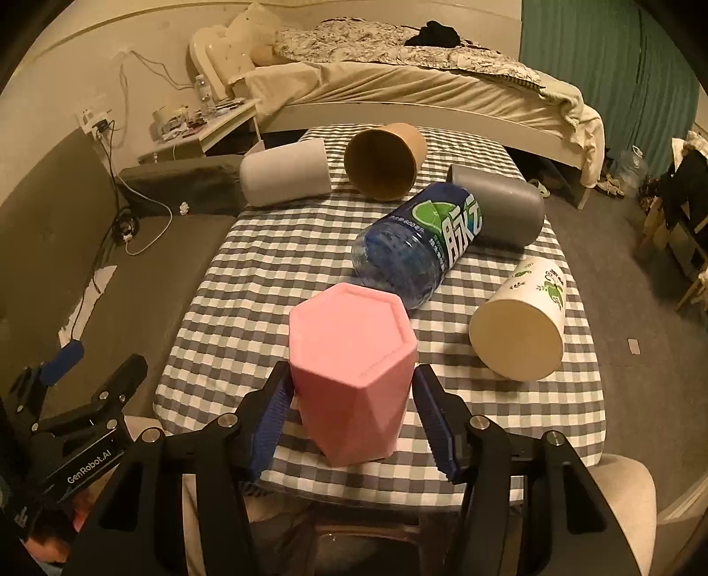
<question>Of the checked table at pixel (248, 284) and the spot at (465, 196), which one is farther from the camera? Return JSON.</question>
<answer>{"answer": "checked table at pixel (248, 284)"}</answer>
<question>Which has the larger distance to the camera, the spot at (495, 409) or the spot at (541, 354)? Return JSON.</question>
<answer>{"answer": "spot at (495, 409)"}</answer>
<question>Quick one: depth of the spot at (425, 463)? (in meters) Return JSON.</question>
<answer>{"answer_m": 0.149}</answer>
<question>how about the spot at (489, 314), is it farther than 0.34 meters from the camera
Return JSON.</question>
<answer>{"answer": false}</answer>
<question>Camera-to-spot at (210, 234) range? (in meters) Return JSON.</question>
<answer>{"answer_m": 0.616}</answer>
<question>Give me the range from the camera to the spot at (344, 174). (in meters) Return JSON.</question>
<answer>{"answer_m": 0.345}</answer>
